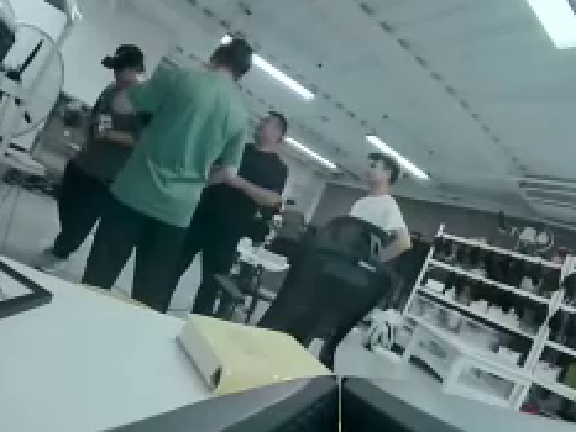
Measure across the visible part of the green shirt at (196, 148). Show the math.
True span: about 43.1 cm
Endpoints: (140, 139), (237, 155)
Apparent span = sqrt((237 - 140)^2 + (155 - 139)^2) = 98 px
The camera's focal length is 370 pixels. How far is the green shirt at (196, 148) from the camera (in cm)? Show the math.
Depth = focal length * true span / apparent span = 370 * 43.1 / 98 = 162.7 cm
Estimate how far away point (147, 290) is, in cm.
154.8
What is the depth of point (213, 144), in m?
1.556
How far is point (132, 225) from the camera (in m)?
1.484
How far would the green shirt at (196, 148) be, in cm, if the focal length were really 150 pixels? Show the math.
Depth = focal length * true span / apparent span = 150 * 43.1 / 98 = 66.0 cm
